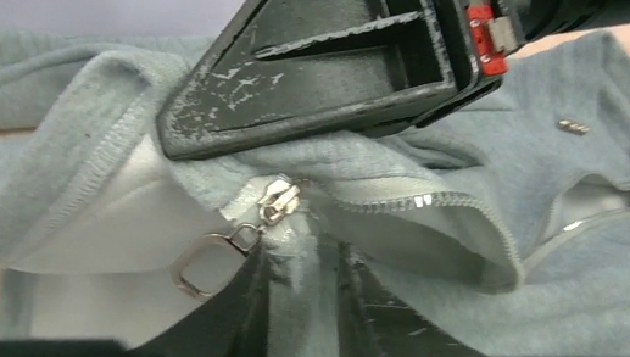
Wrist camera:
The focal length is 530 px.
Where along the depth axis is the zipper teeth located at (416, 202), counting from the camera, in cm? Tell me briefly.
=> Maybe 14.2 cm.
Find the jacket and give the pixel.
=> (611, 273)
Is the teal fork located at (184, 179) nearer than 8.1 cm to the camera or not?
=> The camera can't see the teal fork from here.
